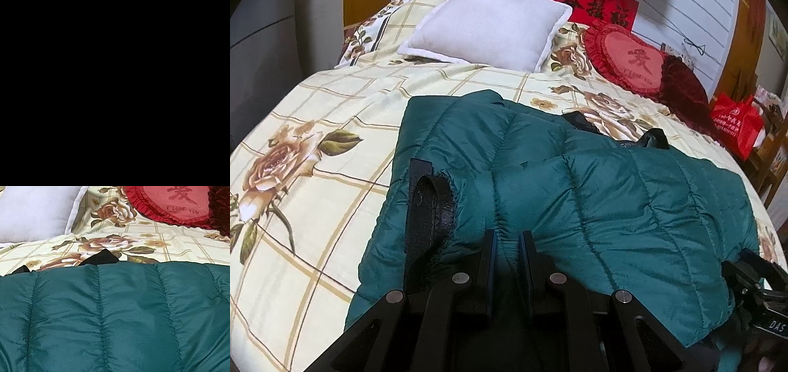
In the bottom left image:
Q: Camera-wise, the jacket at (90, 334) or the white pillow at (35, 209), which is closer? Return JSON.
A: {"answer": "jacket"}
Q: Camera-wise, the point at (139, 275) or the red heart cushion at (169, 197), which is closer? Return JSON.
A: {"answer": "point at (139, 275)"}
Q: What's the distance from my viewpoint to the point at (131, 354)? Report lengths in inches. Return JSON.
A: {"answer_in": 4.1}
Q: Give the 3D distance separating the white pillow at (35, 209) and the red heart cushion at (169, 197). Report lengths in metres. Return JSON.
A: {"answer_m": 0.545}
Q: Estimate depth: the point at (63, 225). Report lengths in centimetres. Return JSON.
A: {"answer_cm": 60.8}
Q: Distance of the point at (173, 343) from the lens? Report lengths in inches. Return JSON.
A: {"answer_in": 4.4}
